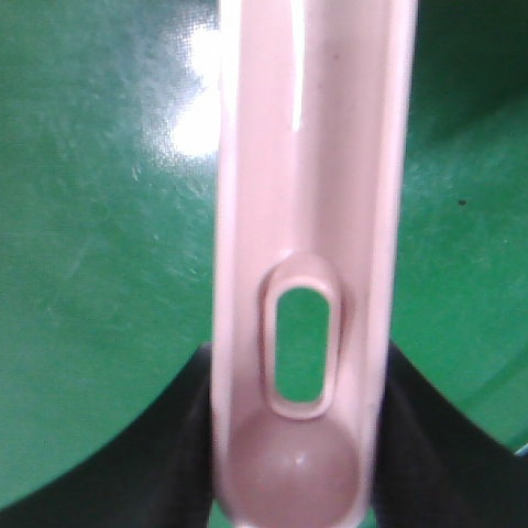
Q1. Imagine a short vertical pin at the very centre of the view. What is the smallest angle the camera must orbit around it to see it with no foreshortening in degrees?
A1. 53

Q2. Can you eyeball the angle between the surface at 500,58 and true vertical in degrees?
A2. 90

